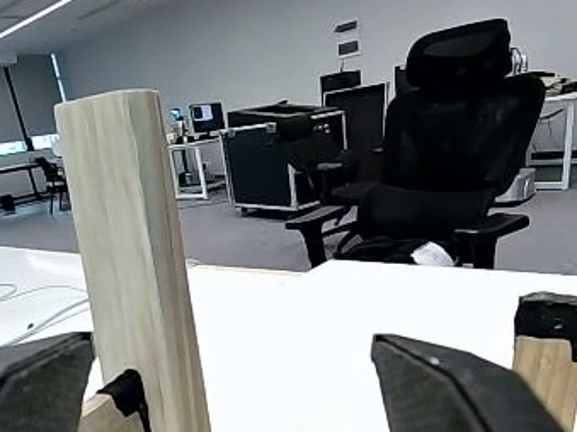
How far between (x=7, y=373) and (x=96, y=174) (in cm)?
11.1

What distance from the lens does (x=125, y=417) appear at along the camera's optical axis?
156 mm

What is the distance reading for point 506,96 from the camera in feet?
4.986

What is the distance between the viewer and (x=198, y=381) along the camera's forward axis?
16.7 centimetres

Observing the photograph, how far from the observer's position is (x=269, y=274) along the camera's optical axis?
745 mm

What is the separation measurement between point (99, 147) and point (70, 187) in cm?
2.0

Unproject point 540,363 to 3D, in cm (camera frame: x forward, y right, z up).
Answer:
(21.7, 10.2, -6.1)

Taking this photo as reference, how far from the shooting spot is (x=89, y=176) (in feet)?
0.555

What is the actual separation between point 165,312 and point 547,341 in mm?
154

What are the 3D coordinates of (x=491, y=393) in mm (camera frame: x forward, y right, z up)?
(69, 27, -24)

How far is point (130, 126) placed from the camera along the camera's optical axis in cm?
16.2

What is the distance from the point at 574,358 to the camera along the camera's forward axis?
212 millimetres

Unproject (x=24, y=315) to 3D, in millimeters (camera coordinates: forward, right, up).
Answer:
(700, -383, -141)

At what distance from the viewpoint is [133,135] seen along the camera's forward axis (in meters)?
0.162

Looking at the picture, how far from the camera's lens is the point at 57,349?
78 millimetres
